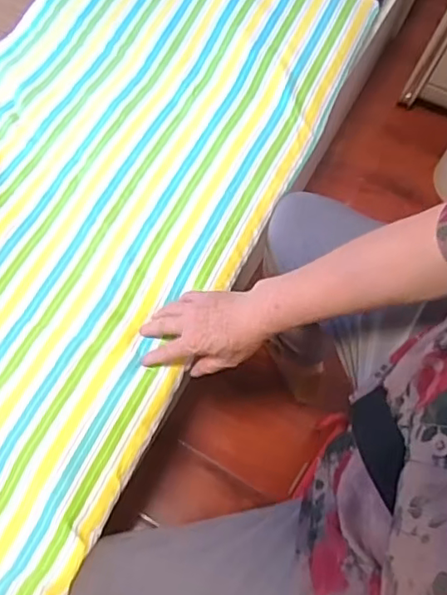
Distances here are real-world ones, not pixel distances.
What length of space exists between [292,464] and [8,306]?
0.621 meters

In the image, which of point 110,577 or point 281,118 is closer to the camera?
point 110,577

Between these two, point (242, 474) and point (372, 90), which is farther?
point (372, 90)

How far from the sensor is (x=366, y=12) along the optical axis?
906mm

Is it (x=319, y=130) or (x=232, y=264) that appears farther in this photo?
(x=319, y=130)

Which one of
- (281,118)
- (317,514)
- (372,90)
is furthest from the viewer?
(372,90)

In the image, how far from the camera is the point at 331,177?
135.9 cm

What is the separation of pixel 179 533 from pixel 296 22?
756 millimetres

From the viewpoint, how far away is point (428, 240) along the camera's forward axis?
453mm

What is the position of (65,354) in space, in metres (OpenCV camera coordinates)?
(-0.186, 0.066, 0.606)

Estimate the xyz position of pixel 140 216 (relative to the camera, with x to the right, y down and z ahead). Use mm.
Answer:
(-110, -106, 687)

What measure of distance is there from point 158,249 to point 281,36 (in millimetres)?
417

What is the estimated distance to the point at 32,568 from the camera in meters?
0.500

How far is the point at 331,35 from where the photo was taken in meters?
0.860

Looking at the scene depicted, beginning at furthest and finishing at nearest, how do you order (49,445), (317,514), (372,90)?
(372,90)
(49,445)
(317,514)

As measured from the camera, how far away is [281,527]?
20.78 inches

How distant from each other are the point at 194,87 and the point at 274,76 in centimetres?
12.3

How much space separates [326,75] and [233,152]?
0.208 meters

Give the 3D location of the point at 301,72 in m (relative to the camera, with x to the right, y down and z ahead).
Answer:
(0.109, -0.335, 0.819)

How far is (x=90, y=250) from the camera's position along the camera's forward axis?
25.81 inches

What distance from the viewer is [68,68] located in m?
0.804

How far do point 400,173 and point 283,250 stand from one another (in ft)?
2.694

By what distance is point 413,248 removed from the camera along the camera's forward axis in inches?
18.18
